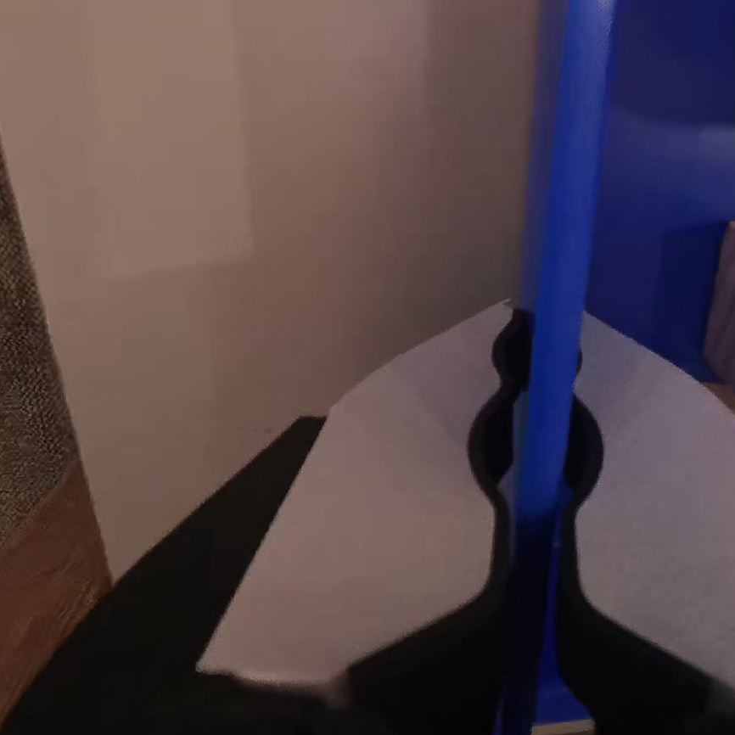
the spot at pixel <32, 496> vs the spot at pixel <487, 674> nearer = spot at pixel <487, 674>
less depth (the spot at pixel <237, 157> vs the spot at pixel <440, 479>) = spot at pixel <440, 479>
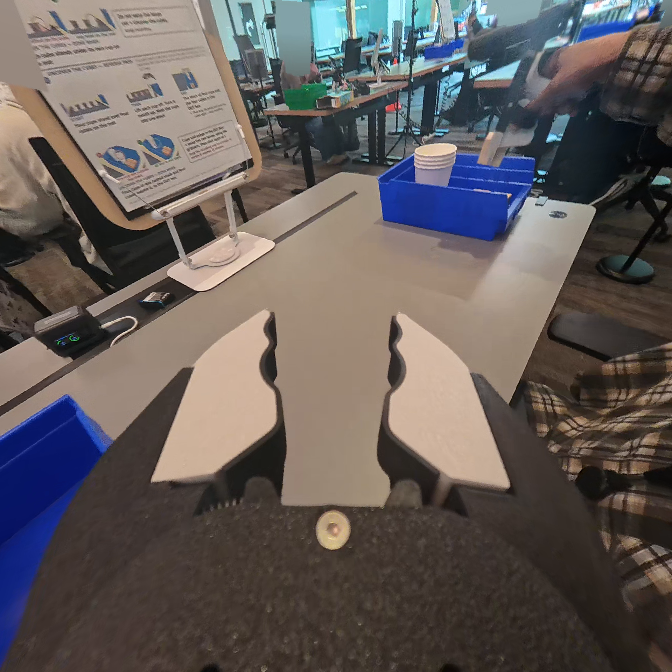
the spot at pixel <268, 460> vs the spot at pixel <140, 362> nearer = spot at pixel <268, 460>
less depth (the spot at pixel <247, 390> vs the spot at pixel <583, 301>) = spot at pixel <247, 390>
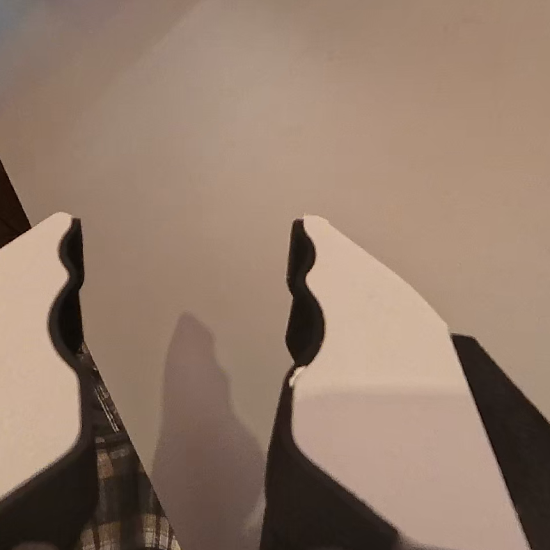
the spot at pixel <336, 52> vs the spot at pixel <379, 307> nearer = spot at pixel <379, 307>
